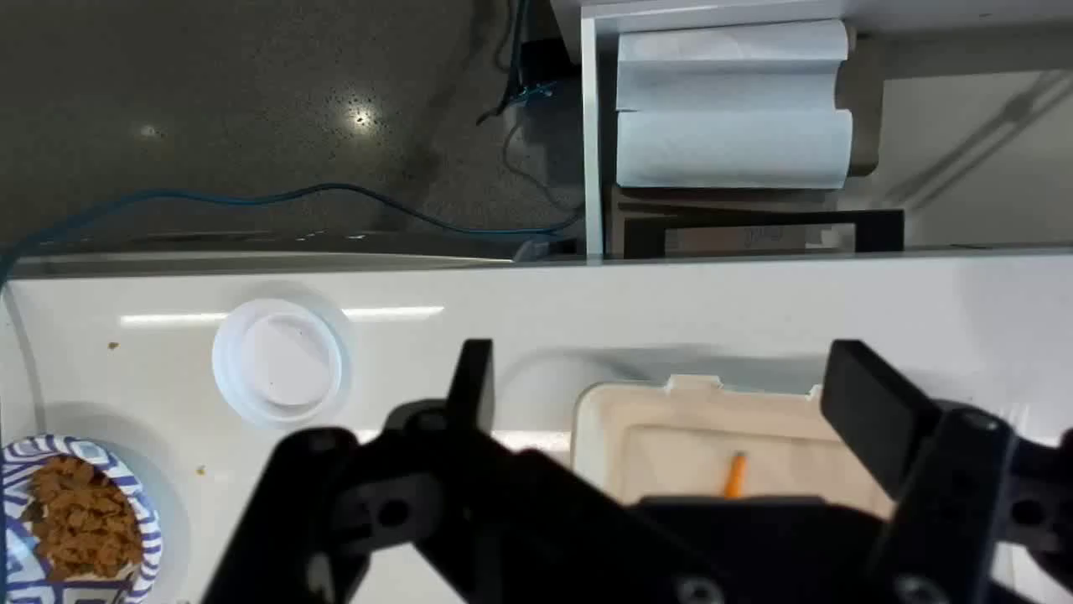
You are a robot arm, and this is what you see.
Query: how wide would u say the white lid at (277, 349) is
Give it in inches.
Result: Close to 3.7in.
